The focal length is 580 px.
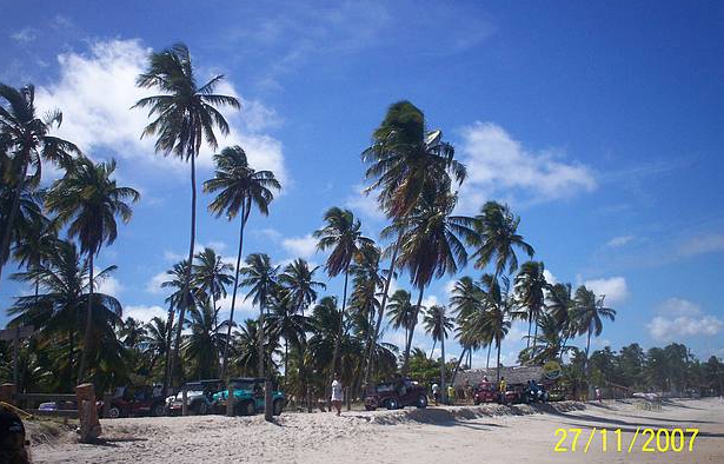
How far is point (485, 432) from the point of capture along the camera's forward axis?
23749 millimetres

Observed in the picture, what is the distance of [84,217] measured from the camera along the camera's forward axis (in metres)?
37.4

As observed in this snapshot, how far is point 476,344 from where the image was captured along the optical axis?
68.5m

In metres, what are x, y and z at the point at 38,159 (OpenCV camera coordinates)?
(-17.81, -3.98, 31.84)

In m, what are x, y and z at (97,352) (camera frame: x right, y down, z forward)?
(-18.00, 8.21, 39.35)

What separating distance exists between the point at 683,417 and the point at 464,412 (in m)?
23.5

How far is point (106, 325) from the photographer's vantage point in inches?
1531

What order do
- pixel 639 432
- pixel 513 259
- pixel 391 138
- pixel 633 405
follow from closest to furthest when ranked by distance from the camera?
pixel 639 432, pixel 391 138, pixel 513 259, pixel 633 405

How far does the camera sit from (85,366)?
38.7 m

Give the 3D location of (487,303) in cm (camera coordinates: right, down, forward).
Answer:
(1119, 633, 5150)

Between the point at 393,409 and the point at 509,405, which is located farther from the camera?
the point at 509,405

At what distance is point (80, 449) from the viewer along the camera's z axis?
14729 millimetres

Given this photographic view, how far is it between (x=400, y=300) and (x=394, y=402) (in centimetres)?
2884

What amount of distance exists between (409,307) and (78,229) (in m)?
32.6

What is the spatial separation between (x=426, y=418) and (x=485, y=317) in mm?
28824

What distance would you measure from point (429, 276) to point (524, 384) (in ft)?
43.6

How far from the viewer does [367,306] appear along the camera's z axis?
52095 mm

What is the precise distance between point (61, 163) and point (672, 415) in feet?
161

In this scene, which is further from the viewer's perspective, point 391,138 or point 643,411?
point 643,411

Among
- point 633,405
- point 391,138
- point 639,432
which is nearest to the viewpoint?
point 639,432

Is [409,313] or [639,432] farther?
[409,313]

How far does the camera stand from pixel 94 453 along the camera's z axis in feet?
45.9

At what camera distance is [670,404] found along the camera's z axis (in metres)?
68.2
